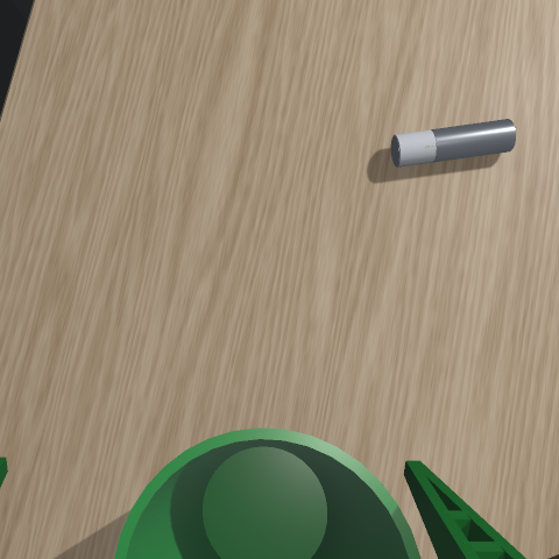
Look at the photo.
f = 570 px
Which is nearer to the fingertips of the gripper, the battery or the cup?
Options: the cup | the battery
the cup
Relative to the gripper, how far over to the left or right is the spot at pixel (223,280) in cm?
0.6 centimeters to the right
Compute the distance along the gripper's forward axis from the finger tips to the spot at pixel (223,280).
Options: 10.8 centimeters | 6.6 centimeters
10.8 centimeters
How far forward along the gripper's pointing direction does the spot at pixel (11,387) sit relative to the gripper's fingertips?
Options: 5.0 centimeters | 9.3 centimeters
9.3 centimeters
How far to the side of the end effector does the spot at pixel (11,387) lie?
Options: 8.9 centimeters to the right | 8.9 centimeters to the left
8.9 centimeters to the left
